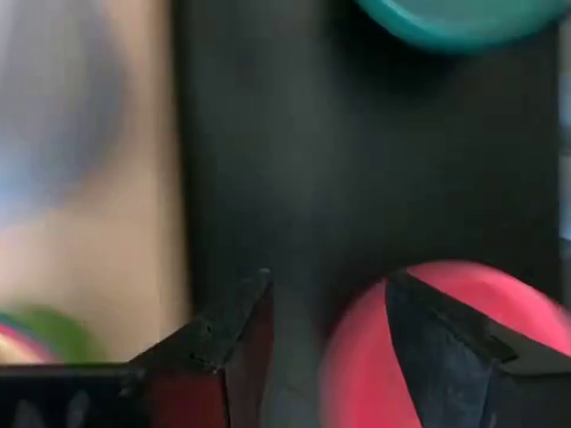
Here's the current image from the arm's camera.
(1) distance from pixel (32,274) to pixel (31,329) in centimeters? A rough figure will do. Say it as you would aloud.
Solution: four centimetres
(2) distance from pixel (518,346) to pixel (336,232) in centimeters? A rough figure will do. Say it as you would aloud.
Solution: twenty-two centimetres
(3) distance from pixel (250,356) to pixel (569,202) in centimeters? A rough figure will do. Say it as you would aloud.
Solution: thirty-one centimetres
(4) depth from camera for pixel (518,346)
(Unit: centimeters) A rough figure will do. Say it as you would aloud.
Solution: six centimetres
